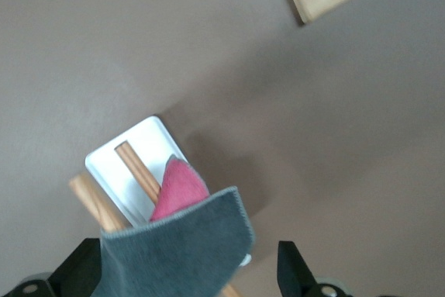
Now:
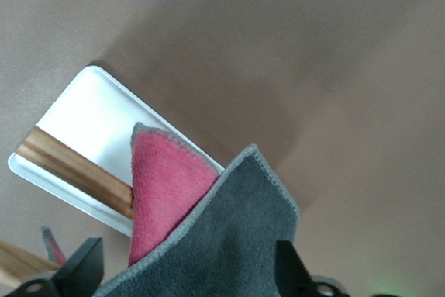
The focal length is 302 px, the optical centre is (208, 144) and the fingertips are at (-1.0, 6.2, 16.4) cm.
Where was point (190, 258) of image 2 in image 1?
[181, 231]
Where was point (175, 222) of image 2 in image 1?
[178, 208]
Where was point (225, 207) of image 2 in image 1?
[208, 216]
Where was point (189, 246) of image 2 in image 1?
[182, 224]
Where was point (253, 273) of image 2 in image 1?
[213, 261]
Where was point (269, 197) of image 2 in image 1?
[236, 221]
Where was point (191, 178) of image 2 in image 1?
[193, 191]
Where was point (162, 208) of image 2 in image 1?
[173, 200]
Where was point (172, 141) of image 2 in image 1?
[189, 169]
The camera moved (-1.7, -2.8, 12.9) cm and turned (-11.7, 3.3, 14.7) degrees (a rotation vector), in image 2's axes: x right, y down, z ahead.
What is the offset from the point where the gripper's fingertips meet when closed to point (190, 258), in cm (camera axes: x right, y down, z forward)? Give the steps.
Same point in image 1: (181, 231)
Lens distortion: small
Corrected for the turn = (181, 231) rotated by (11.7, -3.3, -14.7) degrees = (179, 174)
Shift in y = 174 - 258 = -84 px
Pixels from centre = 174 - 144 = 30 px
Depth = (focal length * move down - pixels from centre * move ahead) / shift = (302 * (-2.8) - 30 * 12.9) / (-84) = (-845.6 - 387) / (-84) = -1232.6 / (-84) = 14.7 cm
Right of the camera = (x - centre x) * depth / focal length = (190 - 208) * 14.7 / 302 = -0.9 cm
Down from the camera = (y - centre y) * depth / focal length = (258 - 144) * 14.7 / 302 = 5.5 cm
Offset = (right, down, depth) - fingertips = (-0.9, 5.5, 14.7) - (-1.0, 6.2, 16.4) = (0.1, -0.7, -1.7) cm
Between the fingers? yes
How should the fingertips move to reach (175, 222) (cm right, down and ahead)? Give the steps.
Same point in image 1: (178, 208)
Lens distortion: small
Corrected for the turn = (178, 208) rotated by (11.7, -3.3, -14.7) degrees = (171, 154)
Shift in y = 154 - 222 = -68 px
Pixels from centre = 154 - 144 = 10 px
Depth = (focal length * move down - pixels from centre * move ahead) / shift = (302 * (-2.8) - 10 * 12.9) / (-68) = (-845.6 - 129) / (-68) = -974.6 / (-68) = 14.3 cm
Right of the camera = (x - centre x) * depth / focal length = (175 - 208) * 14.3 / 302 = -1.6 cm
Down from the camera = (y - centre y) * depth / focal length = (222 - 144) * 14.3 / 302 = 3.7 cm
Offset = (right, down, depth) - fingertips = (-1.6, 3.7, 14.3) - (-1.0, 6.2, 16.4) = (-0.6, -2.5, -2.1) cm
Between the fingers? no
